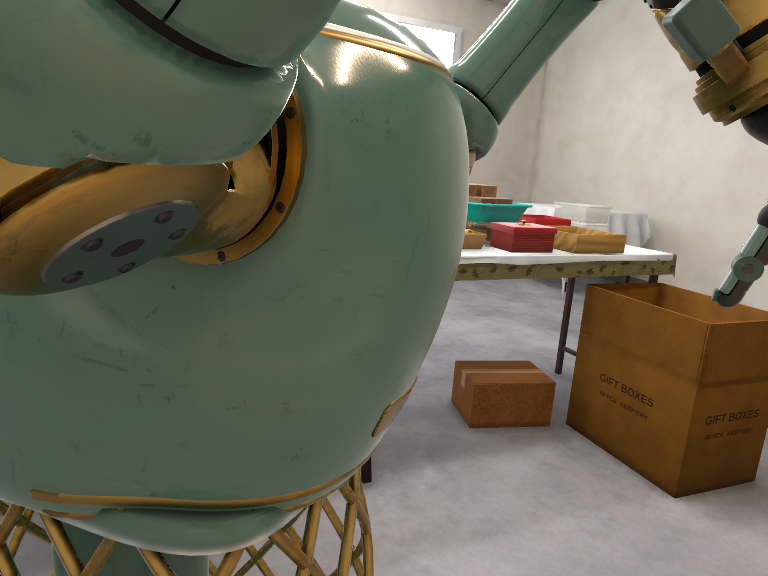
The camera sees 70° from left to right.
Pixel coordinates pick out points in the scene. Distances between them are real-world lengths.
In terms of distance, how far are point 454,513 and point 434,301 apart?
1.558 meters

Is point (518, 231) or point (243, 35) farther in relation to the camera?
point (518, 231)

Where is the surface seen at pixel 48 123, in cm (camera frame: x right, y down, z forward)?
(-7.0, -3.4, 11.3)

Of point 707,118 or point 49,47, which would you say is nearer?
point 49,47

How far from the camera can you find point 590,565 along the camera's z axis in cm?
150.1

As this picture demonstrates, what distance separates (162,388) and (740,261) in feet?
1.005

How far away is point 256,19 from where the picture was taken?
0.357 ft

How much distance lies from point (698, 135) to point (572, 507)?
4332mm

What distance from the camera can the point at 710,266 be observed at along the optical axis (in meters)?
4.801

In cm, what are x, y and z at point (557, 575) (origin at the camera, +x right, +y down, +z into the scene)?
(46.4, 76.8, 145.5)

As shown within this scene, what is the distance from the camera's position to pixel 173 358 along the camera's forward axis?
24.9 cm

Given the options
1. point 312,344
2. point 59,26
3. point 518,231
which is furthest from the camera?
point 518,231

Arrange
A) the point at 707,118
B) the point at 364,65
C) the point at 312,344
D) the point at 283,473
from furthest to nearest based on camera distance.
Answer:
the point at 707,118
the point at 283,473
the point at 312,344
the point at 364,65

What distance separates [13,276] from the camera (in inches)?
5.59

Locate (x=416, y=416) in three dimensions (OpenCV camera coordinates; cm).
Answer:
(13.9, 54.9, 232.7)

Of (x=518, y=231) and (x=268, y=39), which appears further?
(x=518, y=231)

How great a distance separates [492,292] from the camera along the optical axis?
4827 millimetres

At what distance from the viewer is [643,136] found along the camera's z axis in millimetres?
5387

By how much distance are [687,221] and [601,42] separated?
2.233 meters

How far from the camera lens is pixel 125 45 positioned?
104 mm

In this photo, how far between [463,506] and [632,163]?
15.839 feet

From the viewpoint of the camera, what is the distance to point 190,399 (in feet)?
0.852

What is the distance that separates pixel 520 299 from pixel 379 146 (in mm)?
4549
